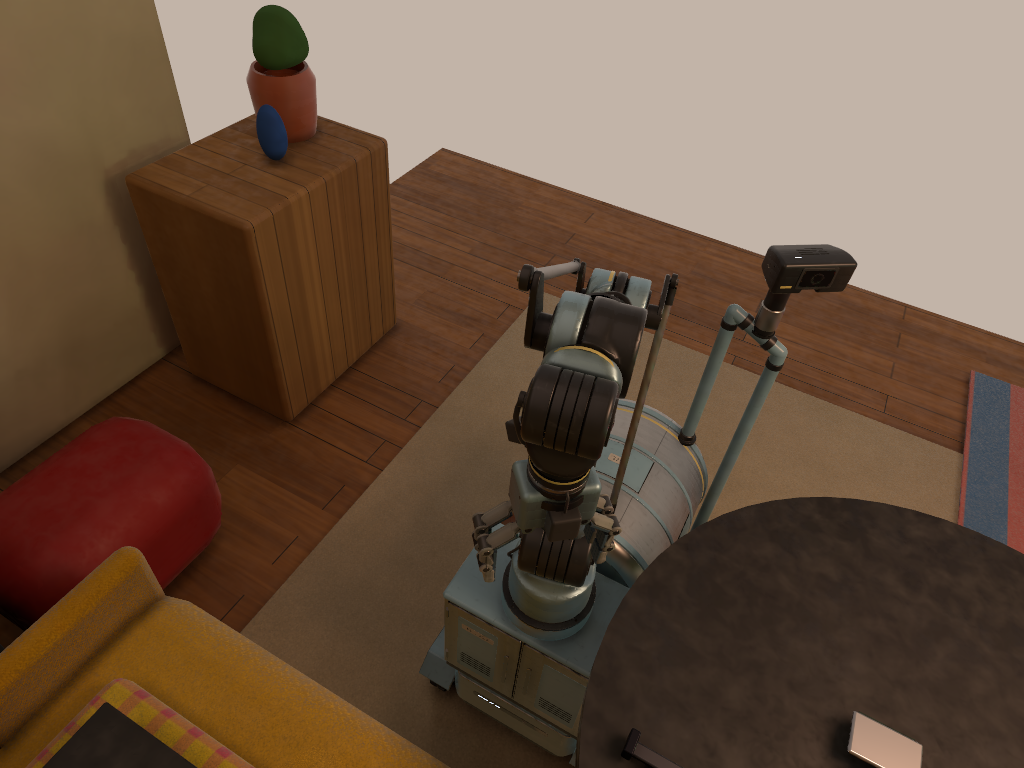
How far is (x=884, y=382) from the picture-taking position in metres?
3.019

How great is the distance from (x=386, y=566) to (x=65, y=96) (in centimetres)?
169.3

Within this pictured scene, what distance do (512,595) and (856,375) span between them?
2.237 metres

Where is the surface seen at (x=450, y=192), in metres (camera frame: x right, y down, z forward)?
(-0.340, -1.057, 3.867)

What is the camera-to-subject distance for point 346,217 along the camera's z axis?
2408 mm

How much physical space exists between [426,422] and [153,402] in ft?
3.359

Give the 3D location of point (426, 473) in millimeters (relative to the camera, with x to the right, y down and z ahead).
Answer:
(-301, 315, 2468)

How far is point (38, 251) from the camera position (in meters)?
2.164

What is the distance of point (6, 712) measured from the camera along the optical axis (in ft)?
4.449

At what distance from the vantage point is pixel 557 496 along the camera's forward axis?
2.272ft

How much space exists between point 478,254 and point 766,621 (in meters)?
2.501

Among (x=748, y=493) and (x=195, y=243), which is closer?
(x=195, y=243)

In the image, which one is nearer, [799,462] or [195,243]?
[195,243]

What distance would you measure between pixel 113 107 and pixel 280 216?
66.8 centimetres

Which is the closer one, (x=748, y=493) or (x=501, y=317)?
(x=748, y=493)

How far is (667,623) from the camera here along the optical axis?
128.7 cm

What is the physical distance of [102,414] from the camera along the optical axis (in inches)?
100.92

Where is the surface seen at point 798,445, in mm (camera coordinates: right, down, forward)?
(1104, 237, 2700)

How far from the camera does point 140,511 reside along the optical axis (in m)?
1.856

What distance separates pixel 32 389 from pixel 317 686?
5.059 ft

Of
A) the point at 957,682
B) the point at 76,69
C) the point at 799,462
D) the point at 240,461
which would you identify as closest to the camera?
the point at 957,682

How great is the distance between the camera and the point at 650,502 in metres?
1.652

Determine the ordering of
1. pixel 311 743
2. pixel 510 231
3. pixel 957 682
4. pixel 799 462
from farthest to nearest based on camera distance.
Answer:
pixel 510 231
pixel 799 462
pixel 311 743
pixel 957 682
